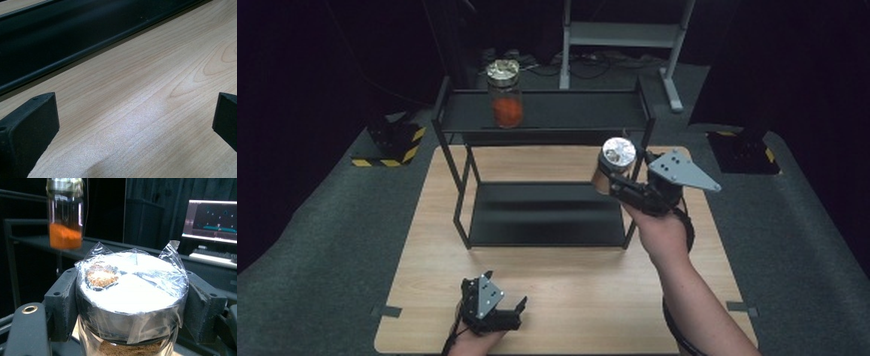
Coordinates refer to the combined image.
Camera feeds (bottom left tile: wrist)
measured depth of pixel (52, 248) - 10.3 inches.
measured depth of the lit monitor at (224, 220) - 65.6 inches.
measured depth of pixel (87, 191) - 52.5 inches.
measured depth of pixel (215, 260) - 55.5 inches.
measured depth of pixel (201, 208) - 68.9 inches.
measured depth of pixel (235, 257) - 60.0 inches.
